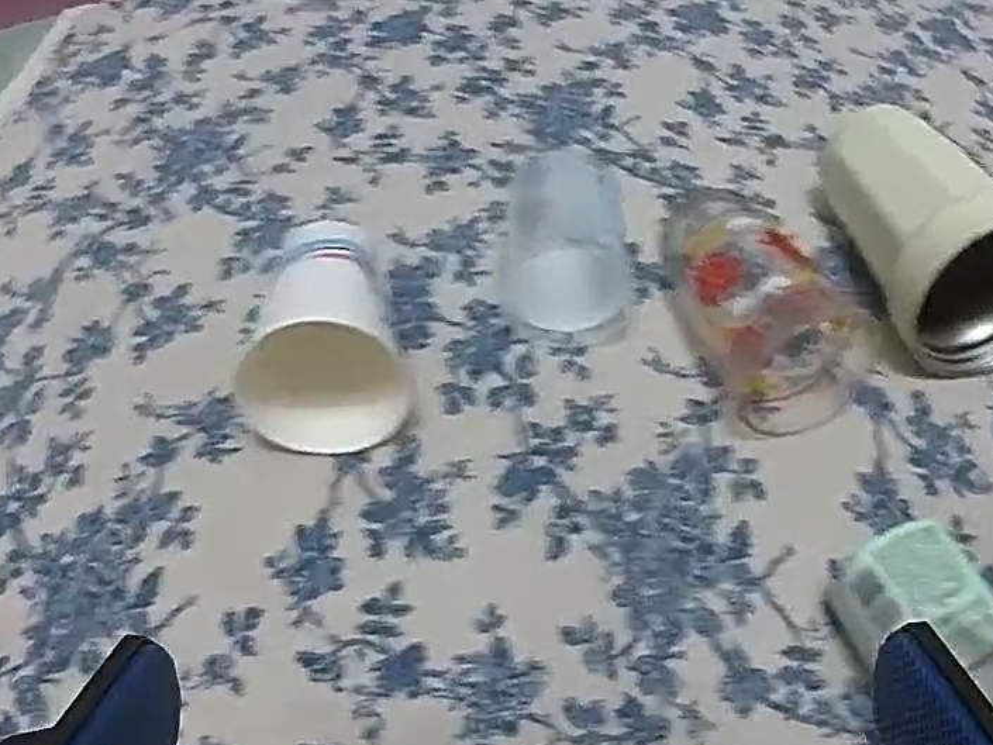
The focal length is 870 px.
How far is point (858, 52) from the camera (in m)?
0.604
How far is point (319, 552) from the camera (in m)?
0.324
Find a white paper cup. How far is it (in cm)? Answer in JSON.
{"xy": [327, 361], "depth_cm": 32.4}
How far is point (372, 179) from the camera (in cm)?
47.8
